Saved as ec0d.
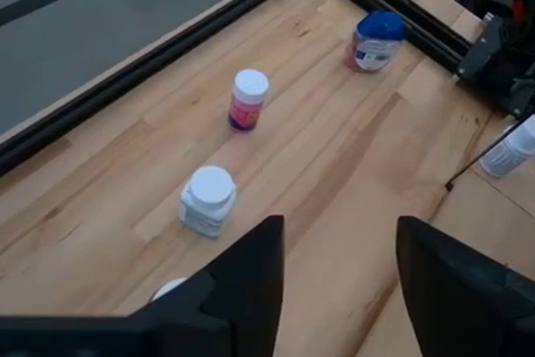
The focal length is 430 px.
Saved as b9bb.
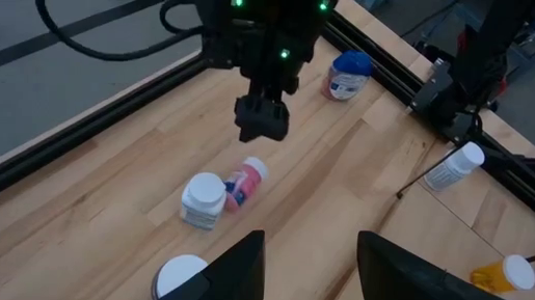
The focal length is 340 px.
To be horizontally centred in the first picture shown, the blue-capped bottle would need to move left.
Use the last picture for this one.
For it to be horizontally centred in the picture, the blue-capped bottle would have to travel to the left.
